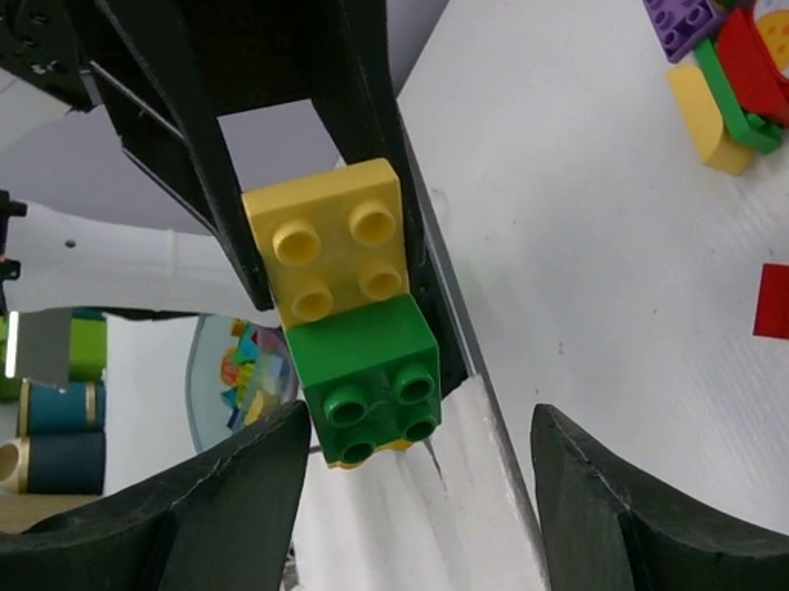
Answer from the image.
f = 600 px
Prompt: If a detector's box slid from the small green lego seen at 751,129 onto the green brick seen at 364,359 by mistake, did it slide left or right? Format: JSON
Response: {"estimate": "left"}

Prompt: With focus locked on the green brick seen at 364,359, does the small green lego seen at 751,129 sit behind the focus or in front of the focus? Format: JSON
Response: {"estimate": "behind the focus"}

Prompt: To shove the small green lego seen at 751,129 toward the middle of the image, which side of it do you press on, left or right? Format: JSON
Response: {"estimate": "right"}

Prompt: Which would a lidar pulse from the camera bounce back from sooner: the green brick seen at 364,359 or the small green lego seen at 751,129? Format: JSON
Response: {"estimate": "the green brick"}

